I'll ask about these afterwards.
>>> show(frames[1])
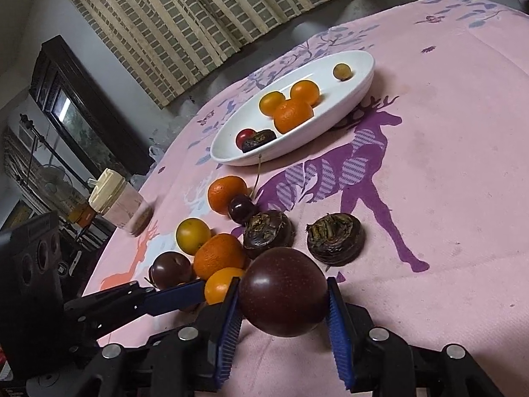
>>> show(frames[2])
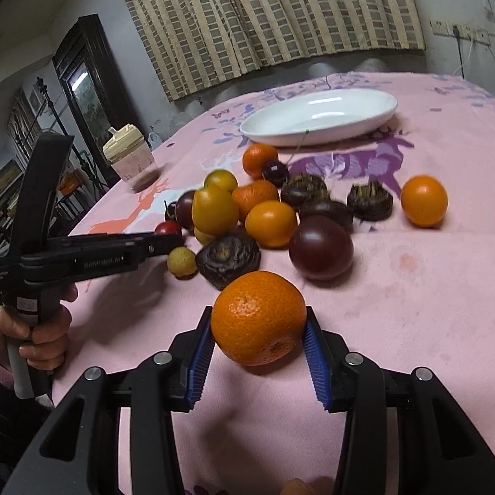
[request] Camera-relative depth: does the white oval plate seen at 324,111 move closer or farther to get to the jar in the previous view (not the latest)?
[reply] farther
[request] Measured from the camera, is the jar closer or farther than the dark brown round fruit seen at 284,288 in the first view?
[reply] farther
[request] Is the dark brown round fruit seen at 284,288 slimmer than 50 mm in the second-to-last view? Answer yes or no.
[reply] yes
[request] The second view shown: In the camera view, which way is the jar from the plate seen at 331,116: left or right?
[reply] left
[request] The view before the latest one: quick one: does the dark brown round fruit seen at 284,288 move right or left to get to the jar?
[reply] left
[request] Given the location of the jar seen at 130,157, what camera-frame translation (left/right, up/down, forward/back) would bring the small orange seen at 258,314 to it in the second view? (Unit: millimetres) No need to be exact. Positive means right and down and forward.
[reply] -229, -193, +271
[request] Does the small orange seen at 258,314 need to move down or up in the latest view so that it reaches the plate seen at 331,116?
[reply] up
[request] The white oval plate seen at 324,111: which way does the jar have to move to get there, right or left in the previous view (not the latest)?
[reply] right
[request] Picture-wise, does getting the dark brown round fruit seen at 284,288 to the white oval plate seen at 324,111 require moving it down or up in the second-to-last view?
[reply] up
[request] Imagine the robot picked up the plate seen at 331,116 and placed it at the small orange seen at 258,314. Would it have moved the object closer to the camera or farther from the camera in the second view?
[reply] closer
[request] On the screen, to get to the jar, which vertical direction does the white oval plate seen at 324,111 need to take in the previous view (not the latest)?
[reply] down
